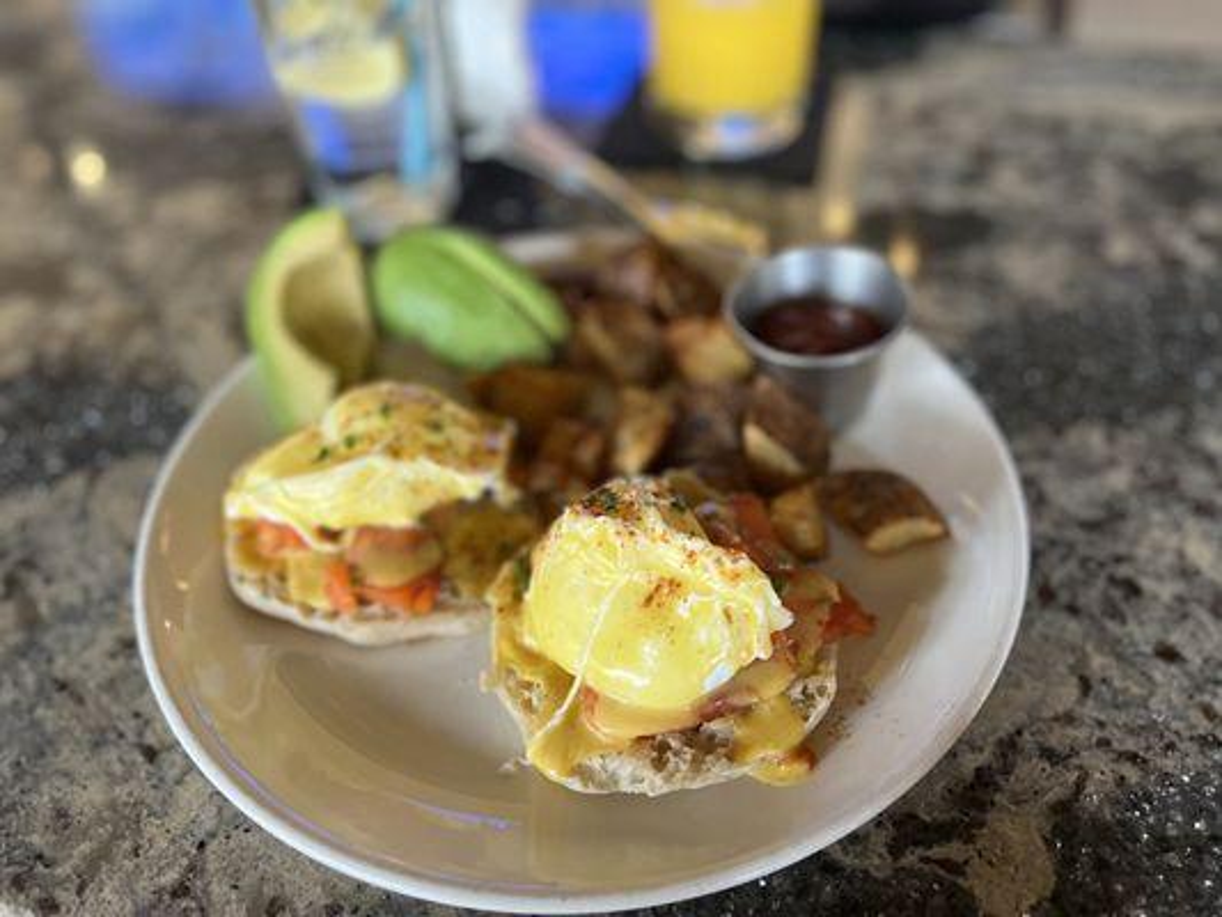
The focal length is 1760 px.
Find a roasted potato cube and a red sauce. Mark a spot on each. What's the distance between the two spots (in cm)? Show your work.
Roasted potato cube: at (881, 510), depth ≈ 51.6 cm
Red sauce: at (817, 326), depth ≈ 56.5 cm
Offset in the image plane ≈ 5.9 cm
Depth offset = 56.5 - 51.6 = 4.9 cm
Total distance = √(offset in the image plane² + depth offset²) = √(5.9² + 4.9²) = 7.7 cm
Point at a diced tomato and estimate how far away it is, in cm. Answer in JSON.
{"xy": [406, 594], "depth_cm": 51.0}
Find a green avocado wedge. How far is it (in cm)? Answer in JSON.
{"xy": [308, 317], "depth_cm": 59.3}
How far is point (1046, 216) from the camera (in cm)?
67.5
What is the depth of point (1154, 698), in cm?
49.1
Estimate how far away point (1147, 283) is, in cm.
63.6
